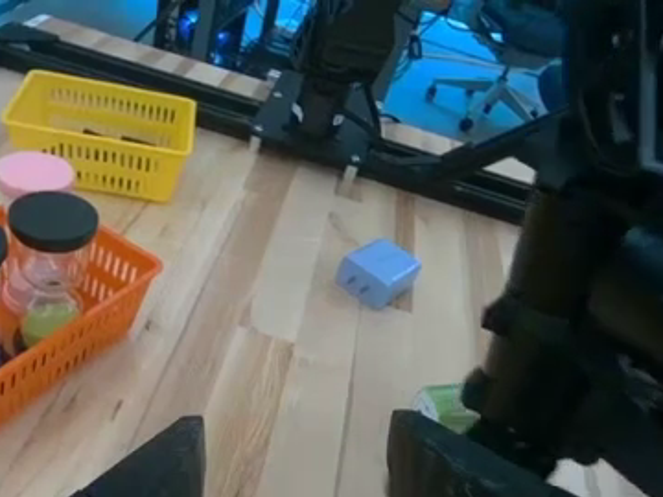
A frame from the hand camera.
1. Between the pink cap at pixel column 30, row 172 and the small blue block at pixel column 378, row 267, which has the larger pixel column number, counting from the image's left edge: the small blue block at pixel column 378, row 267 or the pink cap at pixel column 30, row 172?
the small blue block
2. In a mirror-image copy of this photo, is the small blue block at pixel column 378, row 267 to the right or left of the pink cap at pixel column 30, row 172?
left
